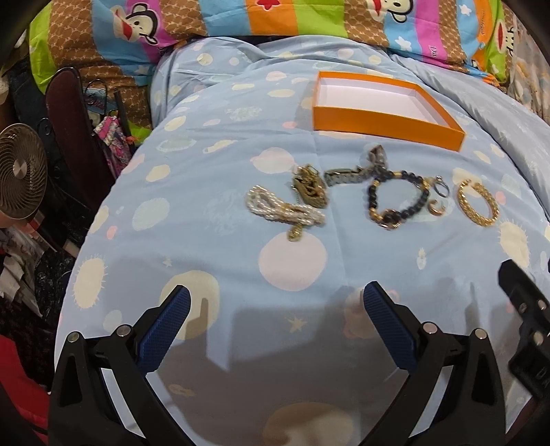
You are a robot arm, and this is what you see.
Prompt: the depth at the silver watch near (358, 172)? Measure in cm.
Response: 17.7 cm

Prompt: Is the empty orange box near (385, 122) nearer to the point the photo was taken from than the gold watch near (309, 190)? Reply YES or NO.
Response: NO

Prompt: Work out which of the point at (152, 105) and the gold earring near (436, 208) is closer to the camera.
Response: the gold earring near (436, 208)

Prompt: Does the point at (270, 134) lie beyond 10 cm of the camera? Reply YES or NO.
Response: YES

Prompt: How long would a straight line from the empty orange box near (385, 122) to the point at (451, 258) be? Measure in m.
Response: 0.164 m

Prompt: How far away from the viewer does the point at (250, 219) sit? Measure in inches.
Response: 6.7 in

